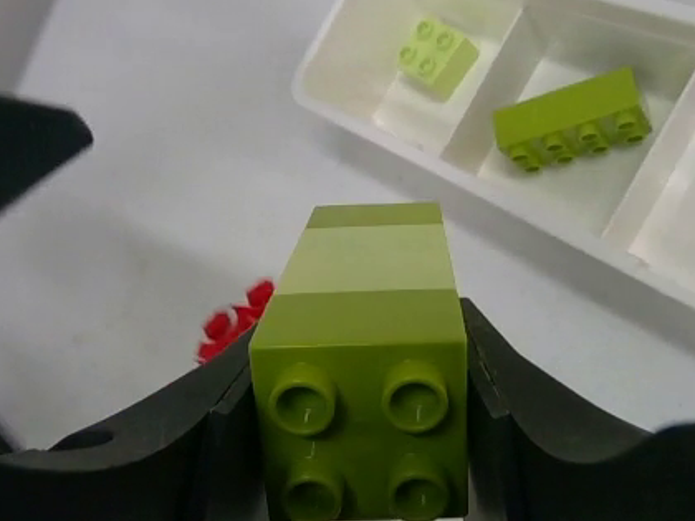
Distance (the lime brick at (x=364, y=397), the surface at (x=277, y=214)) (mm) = 320
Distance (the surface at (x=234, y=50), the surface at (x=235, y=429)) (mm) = 421
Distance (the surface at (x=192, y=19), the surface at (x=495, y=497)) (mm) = 496
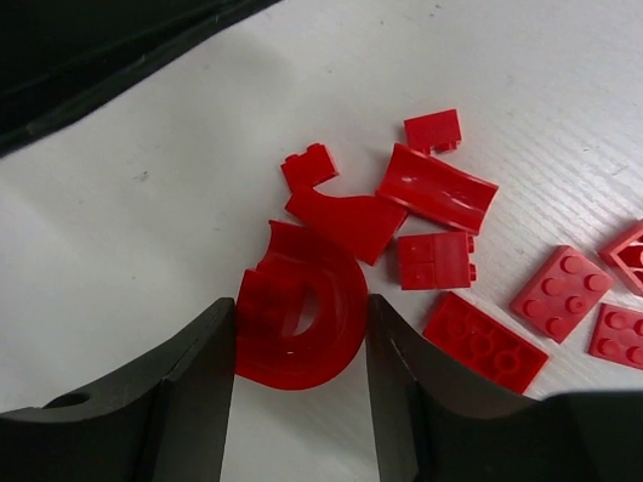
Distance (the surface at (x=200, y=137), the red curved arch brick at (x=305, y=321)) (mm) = 73
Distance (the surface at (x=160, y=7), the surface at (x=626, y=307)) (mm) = 142
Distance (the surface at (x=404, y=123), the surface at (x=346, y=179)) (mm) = 25
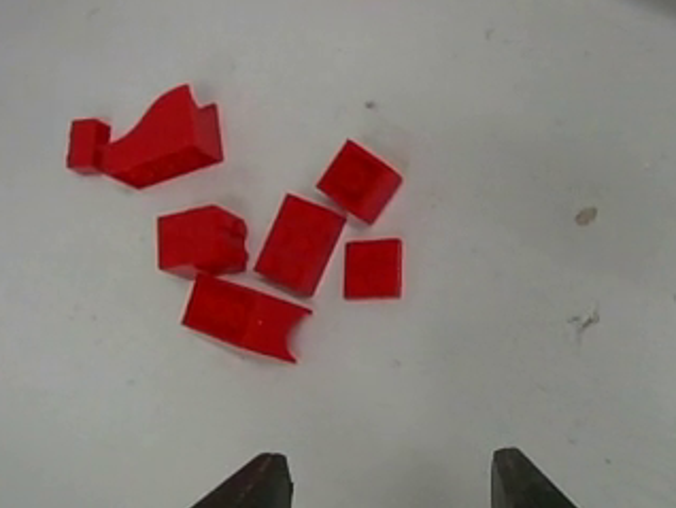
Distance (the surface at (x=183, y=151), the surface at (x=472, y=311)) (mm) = 97
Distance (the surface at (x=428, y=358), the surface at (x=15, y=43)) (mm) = 188
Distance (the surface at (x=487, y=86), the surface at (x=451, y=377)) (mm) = 79
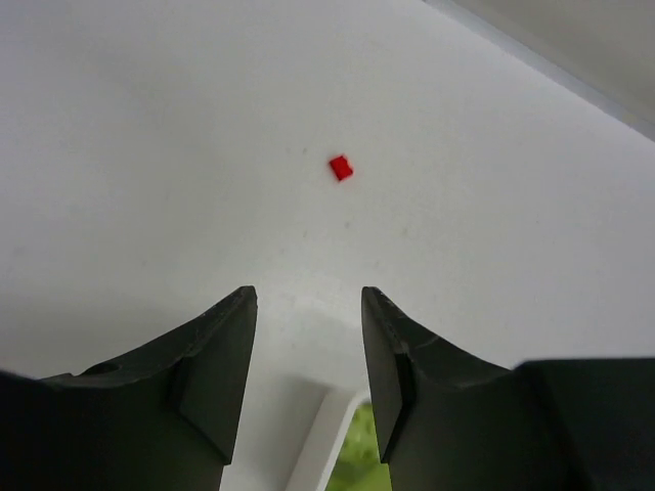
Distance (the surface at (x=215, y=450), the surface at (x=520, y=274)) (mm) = 283
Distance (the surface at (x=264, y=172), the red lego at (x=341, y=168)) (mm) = 52
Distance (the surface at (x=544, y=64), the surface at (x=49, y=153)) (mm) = 396
